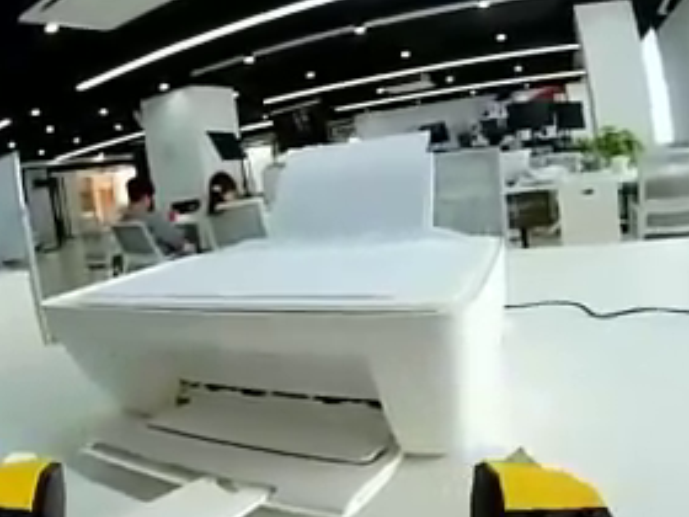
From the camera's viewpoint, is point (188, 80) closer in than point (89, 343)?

no

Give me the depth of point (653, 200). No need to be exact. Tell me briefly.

It's roughly 2.8 metres from the lens.

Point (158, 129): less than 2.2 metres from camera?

no

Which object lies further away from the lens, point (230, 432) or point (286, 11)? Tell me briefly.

point (286, 11)

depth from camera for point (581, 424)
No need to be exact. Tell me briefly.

I'd say 0.4 metres.

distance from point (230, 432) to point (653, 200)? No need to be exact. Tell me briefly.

I get 3.1 metres.

